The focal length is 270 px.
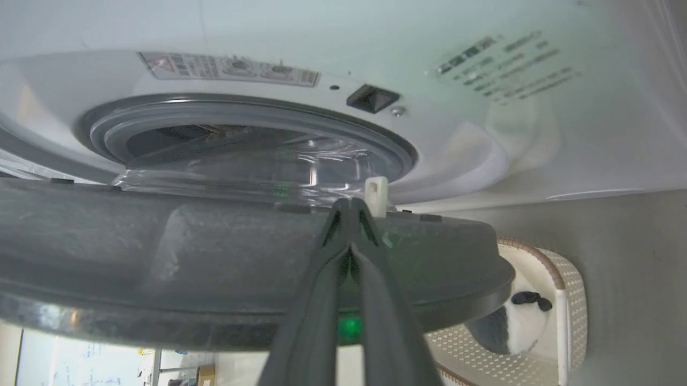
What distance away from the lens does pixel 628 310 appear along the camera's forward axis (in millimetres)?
364

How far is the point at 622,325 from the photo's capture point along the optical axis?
36.7 cm

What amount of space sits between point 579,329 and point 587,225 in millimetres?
160

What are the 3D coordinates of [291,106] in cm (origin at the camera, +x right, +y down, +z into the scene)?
(-2.8, -4.5, 14.4)

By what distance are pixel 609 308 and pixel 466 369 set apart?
24.6cm

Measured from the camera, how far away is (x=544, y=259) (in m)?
0.35

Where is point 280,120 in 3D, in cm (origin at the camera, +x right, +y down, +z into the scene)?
(-3.5, -3.9, 14.8)

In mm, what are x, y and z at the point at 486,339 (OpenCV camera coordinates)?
(235, 246, 424)

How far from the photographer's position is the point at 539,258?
353mm

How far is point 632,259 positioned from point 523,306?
172 millimetres

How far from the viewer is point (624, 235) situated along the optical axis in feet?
1.22

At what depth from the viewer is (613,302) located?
378 mm

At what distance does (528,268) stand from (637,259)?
144mm

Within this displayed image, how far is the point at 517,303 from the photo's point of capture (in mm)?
389

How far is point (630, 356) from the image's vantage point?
0.35 meters

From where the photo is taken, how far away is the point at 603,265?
1.274 ft
